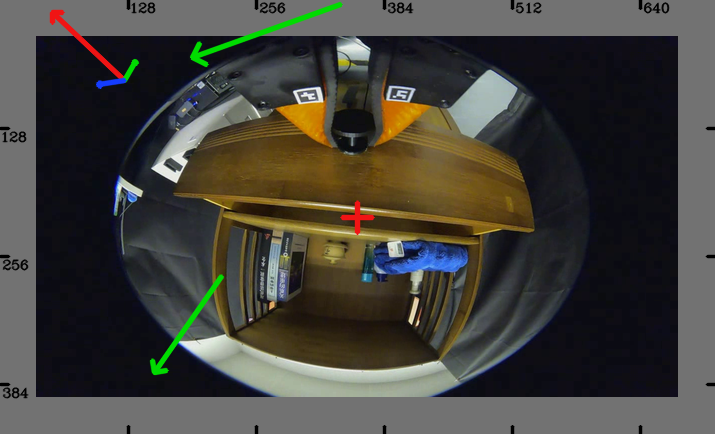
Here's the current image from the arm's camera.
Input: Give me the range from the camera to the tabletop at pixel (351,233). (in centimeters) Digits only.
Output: 27.6
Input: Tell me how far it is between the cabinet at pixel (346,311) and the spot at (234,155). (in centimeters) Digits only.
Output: 69.6
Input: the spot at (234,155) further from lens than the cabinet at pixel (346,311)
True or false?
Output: false
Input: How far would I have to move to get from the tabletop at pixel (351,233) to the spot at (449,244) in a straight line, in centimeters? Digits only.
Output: 20.5
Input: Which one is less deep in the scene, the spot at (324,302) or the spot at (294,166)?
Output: spot at (294,166)
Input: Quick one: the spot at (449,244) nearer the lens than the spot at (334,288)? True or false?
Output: true
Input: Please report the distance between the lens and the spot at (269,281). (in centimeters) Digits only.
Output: 40.8
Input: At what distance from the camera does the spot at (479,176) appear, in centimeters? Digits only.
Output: 15.2
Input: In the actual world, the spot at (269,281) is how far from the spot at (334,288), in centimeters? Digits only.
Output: 27.4
